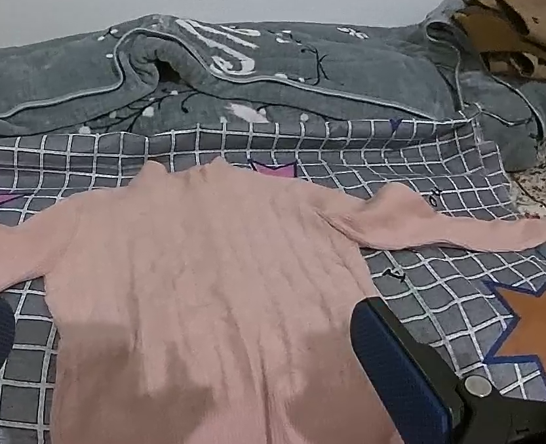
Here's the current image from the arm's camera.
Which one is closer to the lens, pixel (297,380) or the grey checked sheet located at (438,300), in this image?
pixel (297,380)
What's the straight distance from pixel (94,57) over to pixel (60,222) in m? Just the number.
0.343
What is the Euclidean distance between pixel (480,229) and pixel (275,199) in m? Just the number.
0.310
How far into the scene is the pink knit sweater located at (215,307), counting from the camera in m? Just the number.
0.383
